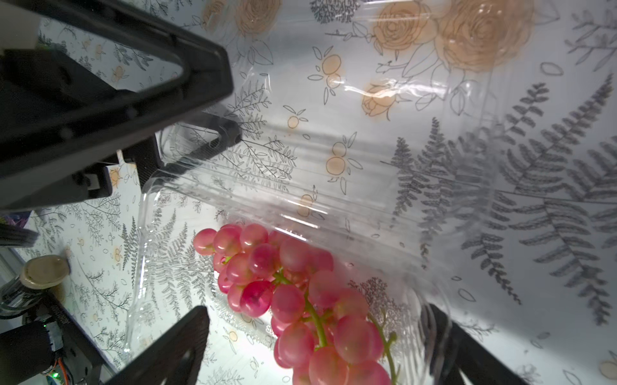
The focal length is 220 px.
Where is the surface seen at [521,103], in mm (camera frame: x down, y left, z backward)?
(-41, -102, -105)

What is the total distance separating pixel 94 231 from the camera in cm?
26.1

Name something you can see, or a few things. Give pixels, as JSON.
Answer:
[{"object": "red grapes", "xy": [293, 300]}]

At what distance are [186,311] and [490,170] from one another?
0.837ft

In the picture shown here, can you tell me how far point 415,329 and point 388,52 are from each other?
0.152 metres

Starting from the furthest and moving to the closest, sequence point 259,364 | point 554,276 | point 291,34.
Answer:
point 259,364, point 291,34, point 554,276

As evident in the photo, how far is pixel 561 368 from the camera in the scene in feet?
0.336

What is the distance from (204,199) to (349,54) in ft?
0.507

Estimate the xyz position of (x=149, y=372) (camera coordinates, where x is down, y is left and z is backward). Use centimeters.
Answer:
(5.0, 4.9, -6.5)

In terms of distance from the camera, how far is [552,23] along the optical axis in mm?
99

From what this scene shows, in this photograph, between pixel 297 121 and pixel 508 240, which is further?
pixel 297 121

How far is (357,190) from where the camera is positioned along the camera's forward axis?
13.7 cm

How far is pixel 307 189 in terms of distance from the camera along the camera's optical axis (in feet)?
0.493

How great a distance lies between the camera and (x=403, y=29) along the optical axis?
0.123 m

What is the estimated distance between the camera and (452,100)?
0.379ft

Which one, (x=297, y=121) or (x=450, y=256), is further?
(x=297, y=121)

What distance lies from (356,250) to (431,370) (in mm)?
63

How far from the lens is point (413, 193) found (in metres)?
0.124
